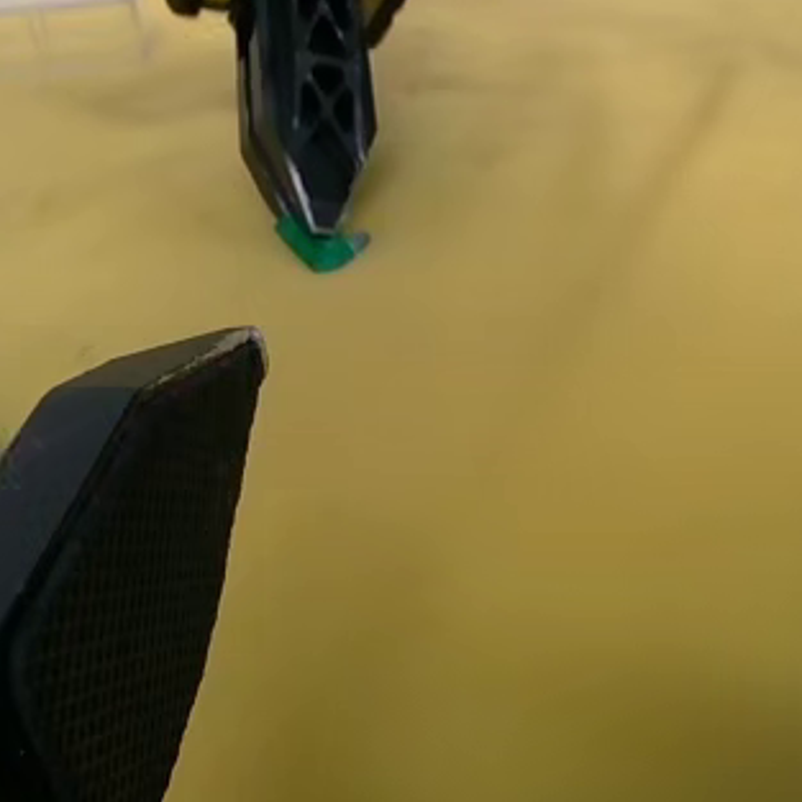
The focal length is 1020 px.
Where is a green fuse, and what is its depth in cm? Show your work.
Pixel: (334, 252)
Edge pixels: (284, 240), (354, 256)
Span in pixels = sqrt((354 - 284)^2 + (256 - 240)^2) = 72 px
Real span: about 1.7 cm
Depth = focal length * real span / span in pixels = 1020 * 1.7 / 72 = 24.1 cm
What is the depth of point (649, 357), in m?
0.192
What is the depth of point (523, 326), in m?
0.201
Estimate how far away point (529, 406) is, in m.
0.180
